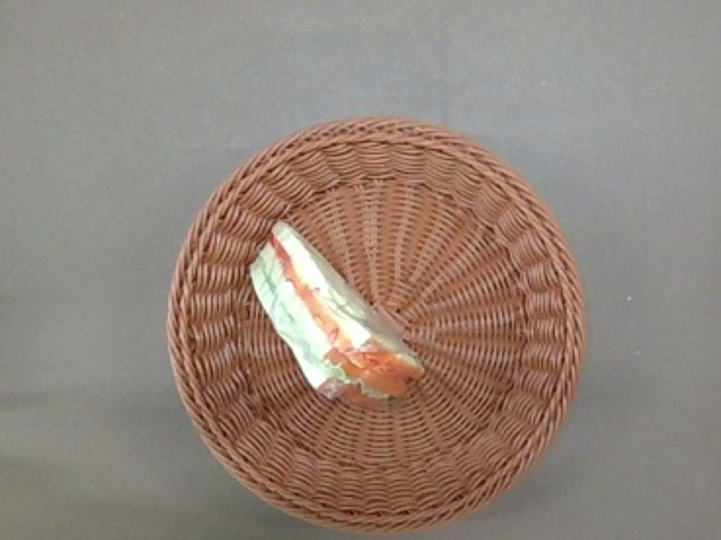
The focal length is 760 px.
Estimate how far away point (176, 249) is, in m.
0.576
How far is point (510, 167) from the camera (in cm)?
51.5
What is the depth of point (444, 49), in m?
0.550
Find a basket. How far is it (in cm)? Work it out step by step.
Position in the image: (442, 237)
Edges: (169, 325), (583, 325)
Size in the image = 583 - 169 = 414 px
Physical size ≈ 29.1 cm
Depth = focal length * physical size / size in the image = 760 * 29.1 / 414 = 53.4 cm
